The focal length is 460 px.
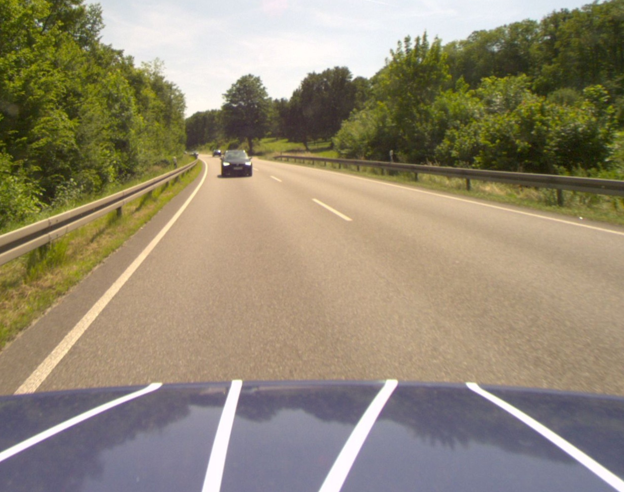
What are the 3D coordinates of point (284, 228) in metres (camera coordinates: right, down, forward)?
(-0.64, -0.38, 9.71)

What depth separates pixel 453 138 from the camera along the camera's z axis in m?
22.9

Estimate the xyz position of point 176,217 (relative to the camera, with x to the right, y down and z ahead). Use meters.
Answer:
(-3.44, -0.68, 11.15)

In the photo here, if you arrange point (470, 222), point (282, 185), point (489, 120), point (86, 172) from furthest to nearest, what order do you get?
point (489, 120), point (282, 185), point (86, 172), point (470, 222)

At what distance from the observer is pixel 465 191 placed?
15354 millimetres

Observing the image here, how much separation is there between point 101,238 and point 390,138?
2589 cm

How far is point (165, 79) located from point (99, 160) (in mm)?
36772

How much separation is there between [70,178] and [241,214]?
7.58 meters

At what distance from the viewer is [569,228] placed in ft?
31.4

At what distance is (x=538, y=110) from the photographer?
1852 cm

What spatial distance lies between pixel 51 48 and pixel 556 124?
1806cm

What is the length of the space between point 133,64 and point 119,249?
1363 inches

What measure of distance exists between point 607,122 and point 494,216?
8.79 metres

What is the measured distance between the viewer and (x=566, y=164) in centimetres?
2022

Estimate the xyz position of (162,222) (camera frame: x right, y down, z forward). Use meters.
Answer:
(-3.55, -0.52, 10.47)

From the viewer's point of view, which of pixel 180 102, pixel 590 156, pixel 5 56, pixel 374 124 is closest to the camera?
pixel 5 56

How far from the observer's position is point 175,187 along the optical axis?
19.3m

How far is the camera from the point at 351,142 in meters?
34.3

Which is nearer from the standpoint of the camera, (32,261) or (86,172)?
(32,261)

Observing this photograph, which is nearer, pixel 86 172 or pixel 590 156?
pixel 86 172

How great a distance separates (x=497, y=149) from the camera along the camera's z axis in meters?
19.2

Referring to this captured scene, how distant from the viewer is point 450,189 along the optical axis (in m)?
17.6
